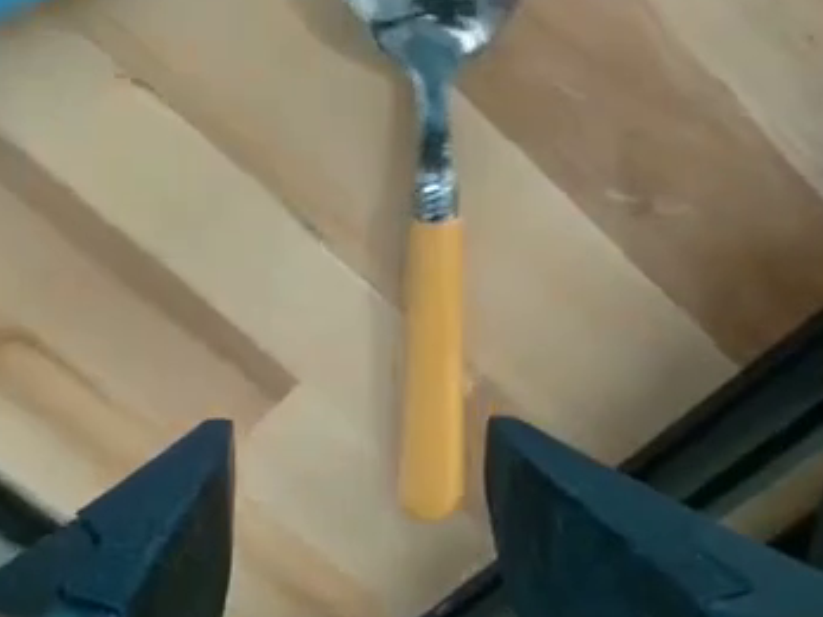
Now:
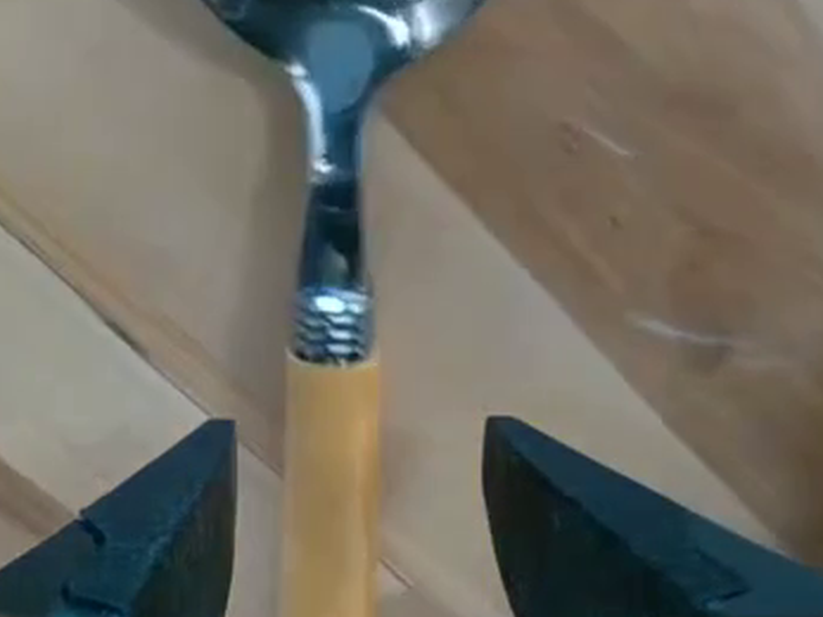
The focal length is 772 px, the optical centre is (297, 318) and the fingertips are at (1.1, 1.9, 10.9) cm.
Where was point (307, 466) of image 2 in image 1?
[418, 290]
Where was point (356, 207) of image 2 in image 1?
[447, 135]
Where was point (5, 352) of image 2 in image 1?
[236, 245]
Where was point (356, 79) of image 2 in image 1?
[443, 66]
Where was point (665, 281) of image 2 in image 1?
[614, 169]
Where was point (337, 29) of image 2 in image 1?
[431, 40]
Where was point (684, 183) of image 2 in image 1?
[615, 112]
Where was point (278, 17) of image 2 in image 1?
[400, 36]
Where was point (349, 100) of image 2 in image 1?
[444, 81]
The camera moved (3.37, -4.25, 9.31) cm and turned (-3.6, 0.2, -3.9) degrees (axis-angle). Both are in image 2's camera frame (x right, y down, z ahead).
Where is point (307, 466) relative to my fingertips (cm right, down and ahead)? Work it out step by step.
Match in image 1: (418, 290)
Lens distortion: small
Without the rotation = (418, 290) rotated by (3.6, -0.2, 3.9) degrees = (419, 250)
Shift in y = 250 - 466 = -216 px
Pixels from centre = 250 - 318 = -68 px
Depth = (focal length * move down - pixels from centre * move ahead) / shift = (772 * (-4.25) - (-68) * 9.31) / (-216) = (-3281 - (-633.08)) / (-216) = -2647.92 / (-216) = 12.3 cm
Right of the camera = (x - centre x) * depth / focal length = (307 - 297) * 12.3 / 772 = 0.2 cm
Down from the camera = (y - centre y) * depth / focal length = (466 - 318) * 12.3 / 772 = 2.4 cm
Offset = (right, down, depth) - fingertips = (0.2, 2.4, 12.3) - (1.1, 1.9, 10.9) = (-0.9, 0.5, 1.4) cm
Between the fingers? maybe
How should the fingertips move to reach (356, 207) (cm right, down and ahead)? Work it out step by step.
Match in image 1: (447, 135)
Lens distortion: small
Without the rotation = (447, 135) rotated by (3.6, -0.2, 3.9) degrees = (461, 94)
Shift in y = 94 - 207 = -113 px
Pixels from centre = 94 - 318 = -224 px
Depth = (focal length * move down - pixels from centre * move ahead) / shift = (772 * (-4.25) - (-224) * 9.31) / (-113) = (-3281 - (-2085.44)) / (-113) = -1195.56 / (-113) = 10.6 cm
Right of the camera = (x - centre x) * depth / focal length = (356 - 297) * 10.6 / 772 = 0.8 cm
Down from the camera = (y - centre y) * depth / focal length = (207 - 318) * 10.6 / 772 = -1.5 cm
Offset = (right, down, depth) - fingertips = (0.8, -1.5, 10.6) - (1.1, 1.9, 10.9) = (-0.3, -3.4, -0.3) cm
Between the fingers? no
